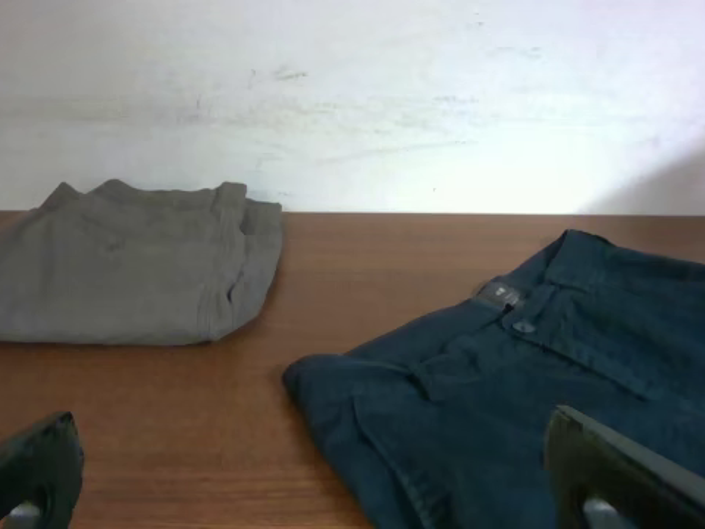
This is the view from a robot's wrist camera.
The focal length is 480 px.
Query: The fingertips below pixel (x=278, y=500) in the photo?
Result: No.
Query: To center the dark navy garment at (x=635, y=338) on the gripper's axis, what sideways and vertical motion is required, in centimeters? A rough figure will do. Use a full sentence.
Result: To line the gripper up with the dark navy garment at (x=635, y=338) in its own frame, it should move 26 cm right and 15 cm down.
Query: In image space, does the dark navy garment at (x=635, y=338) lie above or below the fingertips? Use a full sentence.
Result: In the picture, the dark navy garment at (x=635, y=338) is above the fingertips.
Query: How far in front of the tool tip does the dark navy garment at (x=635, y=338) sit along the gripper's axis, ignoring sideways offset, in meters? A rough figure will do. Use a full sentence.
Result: Along the gripper's pointing direction, the dark navy garment at (x=635, y=338) lies ahead of the fingertips by 0.25 m.
